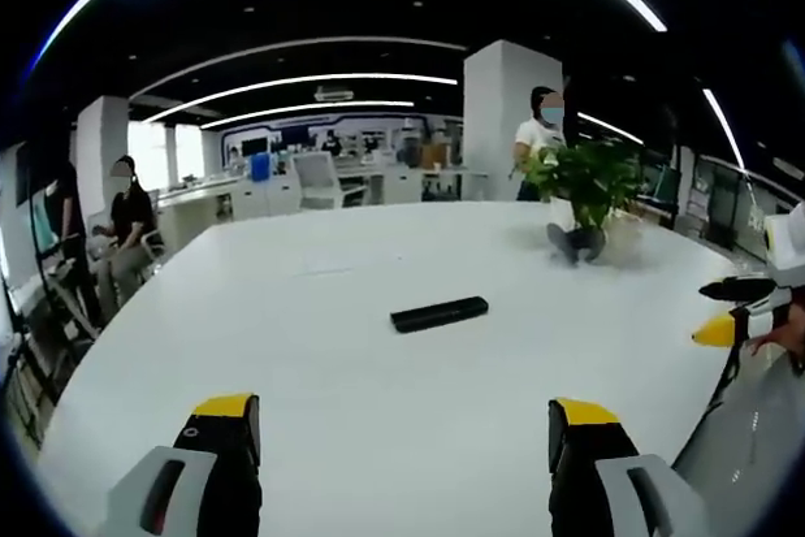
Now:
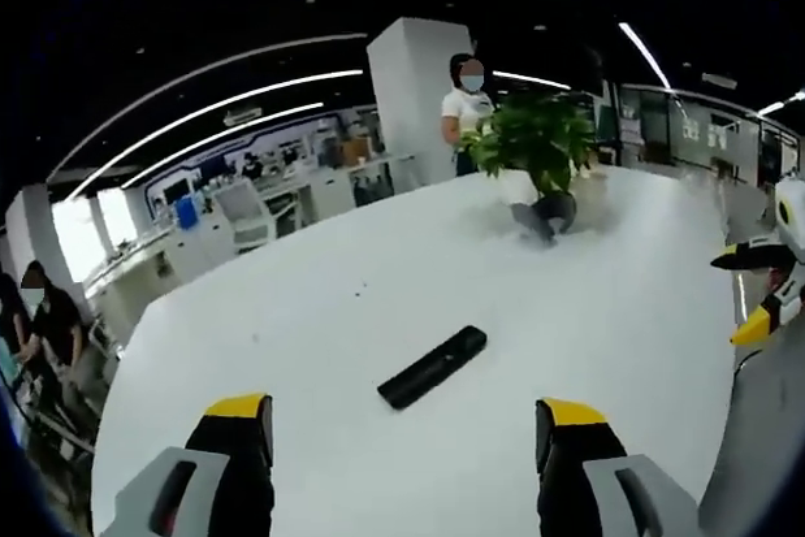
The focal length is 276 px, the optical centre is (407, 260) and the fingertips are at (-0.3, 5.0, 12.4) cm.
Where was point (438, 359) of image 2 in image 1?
[446, 310]
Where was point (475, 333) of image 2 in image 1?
[481, 302]
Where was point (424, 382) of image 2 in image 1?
[429, 321]
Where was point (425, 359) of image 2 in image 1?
[436, 307]
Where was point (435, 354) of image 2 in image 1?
[444, 306]
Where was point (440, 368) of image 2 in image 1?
[445, 316]
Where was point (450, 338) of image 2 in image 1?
[460, 300]
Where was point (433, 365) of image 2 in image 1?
[441, 312]
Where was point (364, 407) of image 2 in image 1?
[373, 328]
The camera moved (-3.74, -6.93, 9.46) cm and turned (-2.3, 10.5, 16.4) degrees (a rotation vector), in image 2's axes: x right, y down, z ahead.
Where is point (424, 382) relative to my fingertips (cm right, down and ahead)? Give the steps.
In image 1: (429, 321)
Lens distortion: too large to triangulate
Depth by eye ~ 29.1 cm
Right of the camera ~ 1.9 cm
Down from the camera ~ 13.8 cm
Offset = (right, down, depth) - fingertips = (1.9, 13.8, 29.1) - (-0.3, 5.0, 12.4) = (2.2, 8.8, 16.7) cm
Is that point where the fingertips would close? no
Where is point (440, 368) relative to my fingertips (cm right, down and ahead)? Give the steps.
In image 1: (445, 316)
Lens distortion: too large to triangulate
Depth by eye ~ 30.4 cm
Right of the camera ~ 3.8 cm
Down from the camera ~ 12.6 cm
Offset = (right, down, depth) - fingertips = (3.8, 12.6, 30.4) - (-0.3, 5.0, 12.4) = (4.1, 7.6, 18.0) cm
Is that point where the fingertips would close? no
